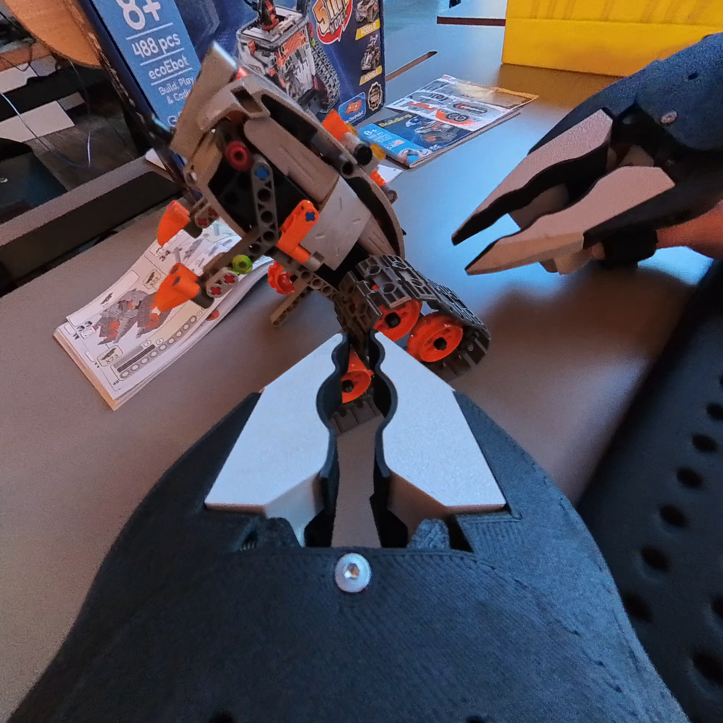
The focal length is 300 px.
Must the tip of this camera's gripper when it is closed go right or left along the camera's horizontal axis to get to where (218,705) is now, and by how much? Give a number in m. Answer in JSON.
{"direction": "left", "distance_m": 0.017}

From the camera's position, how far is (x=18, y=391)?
0.801 ft

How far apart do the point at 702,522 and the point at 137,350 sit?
1.183 ft

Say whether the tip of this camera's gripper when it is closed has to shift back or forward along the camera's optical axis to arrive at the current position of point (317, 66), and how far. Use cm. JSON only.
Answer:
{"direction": "forward", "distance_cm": 19.8}

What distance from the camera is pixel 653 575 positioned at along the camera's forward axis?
0.123m

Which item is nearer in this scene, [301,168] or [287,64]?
[301,168]

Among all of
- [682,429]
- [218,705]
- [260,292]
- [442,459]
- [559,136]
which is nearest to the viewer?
[218,705]

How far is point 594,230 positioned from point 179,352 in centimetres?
28.9

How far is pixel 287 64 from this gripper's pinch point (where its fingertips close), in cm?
36.2

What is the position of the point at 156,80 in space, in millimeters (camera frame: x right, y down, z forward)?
(-178, -244, 263)

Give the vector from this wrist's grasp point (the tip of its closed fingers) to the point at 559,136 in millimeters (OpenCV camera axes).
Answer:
(121, -123, 33)

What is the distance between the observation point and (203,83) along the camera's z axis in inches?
4.22

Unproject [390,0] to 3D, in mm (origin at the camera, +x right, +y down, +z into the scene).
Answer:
(328, -4106, 3451)

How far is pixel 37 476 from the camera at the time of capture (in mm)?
202

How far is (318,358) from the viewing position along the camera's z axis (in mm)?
112

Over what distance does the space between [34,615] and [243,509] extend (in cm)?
20.3

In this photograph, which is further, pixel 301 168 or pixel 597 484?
pixel 597 484

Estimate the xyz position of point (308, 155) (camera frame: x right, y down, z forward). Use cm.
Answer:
(-2.1, -8.2, 12.2)

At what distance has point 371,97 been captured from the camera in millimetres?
428

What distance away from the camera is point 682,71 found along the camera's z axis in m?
0.155

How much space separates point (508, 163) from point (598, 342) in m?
0.243

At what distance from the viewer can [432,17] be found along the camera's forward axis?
9.992ft

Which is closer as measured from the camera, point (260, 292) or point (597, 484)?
point (597, 484)

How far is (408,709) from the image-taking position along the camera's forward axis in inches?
1.48

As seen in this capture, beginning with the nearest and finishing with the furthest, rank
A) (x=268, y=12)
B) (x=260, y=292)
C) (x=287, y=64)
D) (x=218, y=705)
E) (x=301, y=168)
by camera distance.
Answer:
(x=218, y=705), (x=301, y=168), (x=260, y=292), (x=268, y=12), (x=287, y=64)

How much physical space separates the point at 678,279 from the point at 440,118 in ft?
1.138

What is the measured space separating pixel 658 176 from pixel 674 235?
0.150ft
